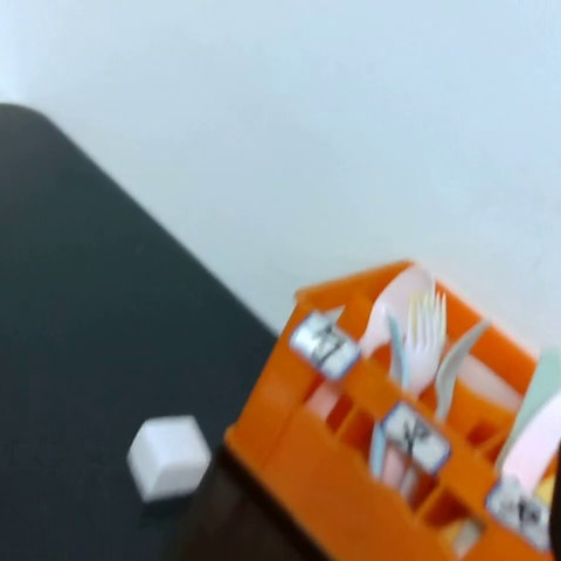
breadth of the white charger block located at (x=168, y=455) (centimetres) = 4.8
